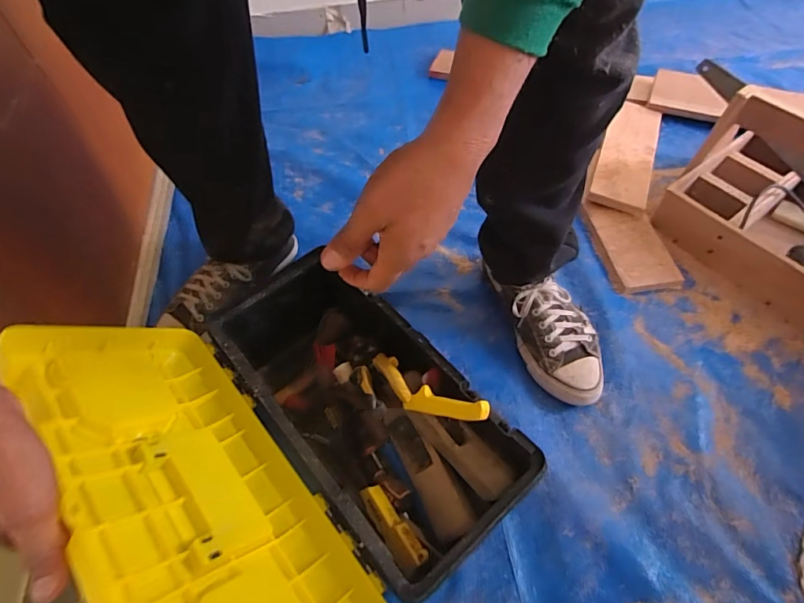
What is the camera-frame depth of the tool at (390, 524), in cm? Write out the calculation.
Edges: (371, 486), (418, 568)
True span across the line of sight: about 10.8 cm
Apparent span = sqrt((418 - 371)^2 + (568 - 486)^2) = 95 px
Focal length: about 460 px
Distance from the camera = focal length * true span / apparent span = 460 * 10.8 / 95 = 52.3 cm
